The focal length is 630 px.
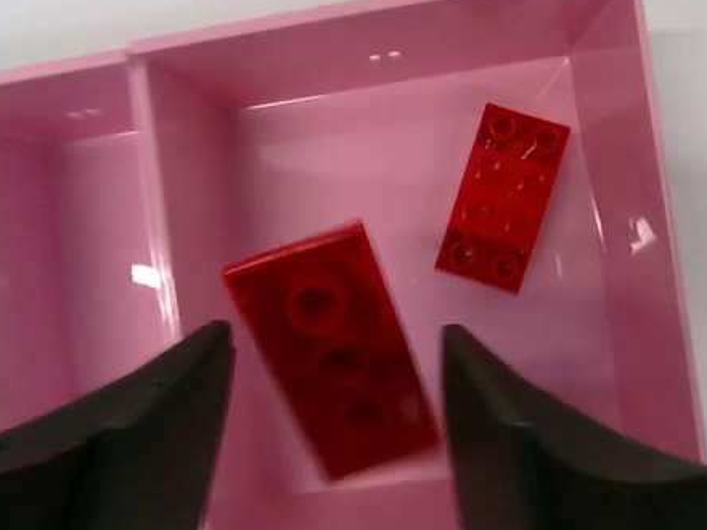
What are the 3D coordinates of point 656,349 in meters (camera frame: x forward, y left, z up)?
(0.196, -0.095, -0.026)

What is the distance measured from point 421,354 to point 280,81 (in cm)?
11.7

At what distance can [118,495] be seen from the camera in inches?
3.23

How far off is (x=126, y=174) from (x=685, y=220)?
0.734 ft

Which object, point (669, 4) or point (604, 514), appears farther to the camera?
point (669, 4)

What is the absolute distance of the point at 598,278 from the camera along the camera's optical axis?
24.1cm

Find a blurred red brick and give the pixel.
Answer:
(331, 349)

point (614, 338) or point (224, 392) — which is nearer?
point (224, 392)

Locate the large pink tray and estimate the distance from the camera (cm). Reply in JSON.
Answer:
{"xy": [601, 118], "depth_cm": 21.5}

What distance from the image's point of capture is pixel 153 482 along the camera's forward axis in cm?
9.6

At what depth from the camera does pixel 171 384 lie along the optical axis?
10.4 centimetres

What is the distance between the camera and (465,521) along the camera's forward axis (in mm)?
113

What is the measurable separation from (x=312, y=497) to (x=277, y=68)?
0.161 meters

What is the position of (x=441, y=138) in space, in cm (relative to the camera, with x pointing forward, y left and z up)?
(24.6, -3.4, 4.9)

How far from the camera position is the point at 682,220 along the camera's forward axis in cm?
24.1

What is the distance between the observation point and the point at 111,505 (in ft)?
0.261

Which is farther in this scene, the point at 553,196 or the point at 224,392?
the point at 553,196

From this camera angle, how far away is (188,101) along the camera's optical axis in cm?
21.9

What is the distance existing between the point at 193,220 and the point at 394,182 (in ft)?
0.266
